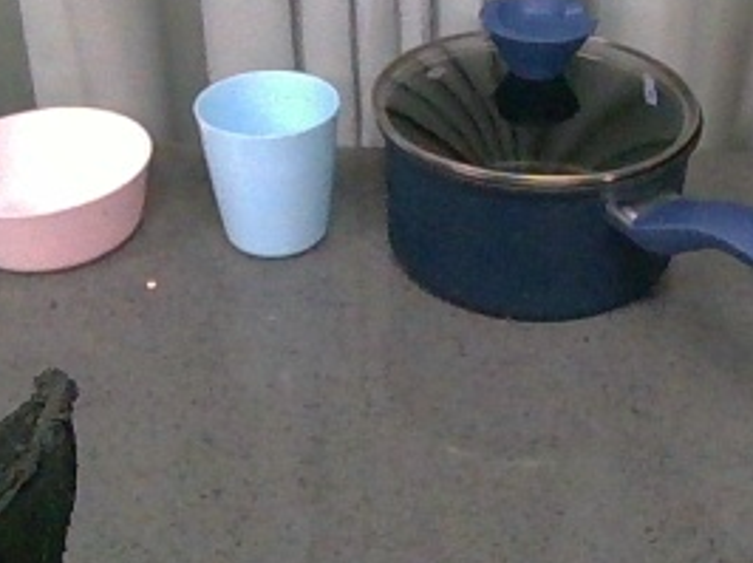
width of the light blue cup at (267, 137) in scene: 6.7 cm
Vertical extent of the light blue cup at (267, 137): 8.3 cm
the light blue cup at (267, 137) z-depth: 57.2 cm
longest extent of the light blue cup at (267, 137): 11.0 cm
